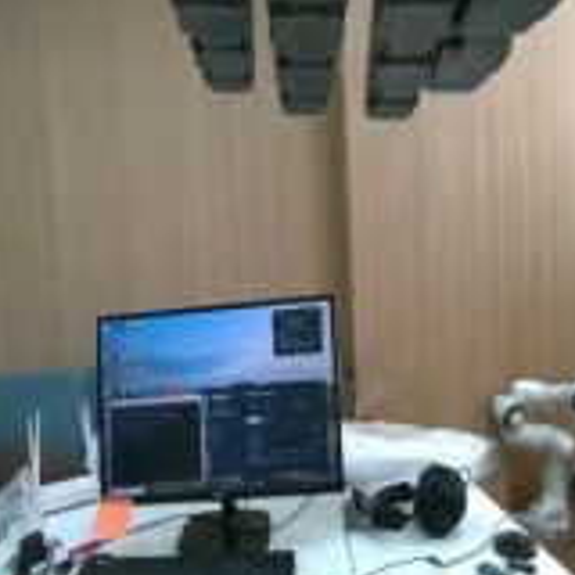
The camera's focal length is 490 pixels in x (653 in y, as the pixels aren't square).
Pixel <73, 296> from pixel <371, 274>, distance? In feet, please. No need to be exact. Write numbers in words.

Five feet

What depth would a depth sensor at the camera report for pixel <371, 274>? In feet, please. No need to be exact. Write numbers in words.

Nine feet

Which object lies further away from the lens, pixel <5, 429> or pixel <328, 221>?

Pixel <328, 221>

